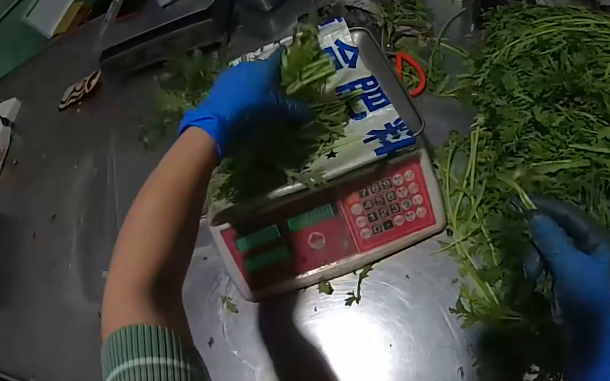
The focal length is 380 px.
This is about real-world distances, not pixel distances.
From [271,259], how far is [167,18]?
641 mm

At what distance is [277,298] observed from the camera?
53.6 centimetres

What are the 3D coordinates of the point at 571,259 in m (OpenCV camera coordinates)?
(0.182, 0.043, 0.207)

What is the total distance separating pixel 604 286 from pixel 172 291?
33.0 centimetres

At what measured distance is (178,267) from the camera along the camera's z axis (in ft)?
0.95

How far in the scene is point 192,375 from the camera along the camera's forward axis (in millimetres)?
214

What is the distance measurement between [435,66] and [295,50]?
1.152 ft

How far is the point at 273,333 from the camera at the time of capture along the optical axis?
525 millimetres

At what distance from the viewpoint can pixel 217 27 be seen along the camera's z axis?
793 millimetres

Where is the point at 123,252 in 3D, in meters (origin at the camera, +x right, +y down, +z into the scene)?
(-0.141, 0.042, 0.261)

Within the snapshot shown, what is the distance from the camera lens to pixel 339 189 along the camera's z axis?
500 millimetres

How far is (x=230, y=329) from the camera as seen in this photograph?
1.733 feet

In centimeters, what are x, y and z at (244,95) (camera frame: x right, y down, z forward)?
(-6.0, -9.3, 35.6)

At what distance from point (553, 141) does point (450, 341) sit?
0.983 ft

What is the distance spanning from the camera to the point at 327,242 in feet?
1.68

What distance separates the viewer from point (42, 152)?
2.729 feet
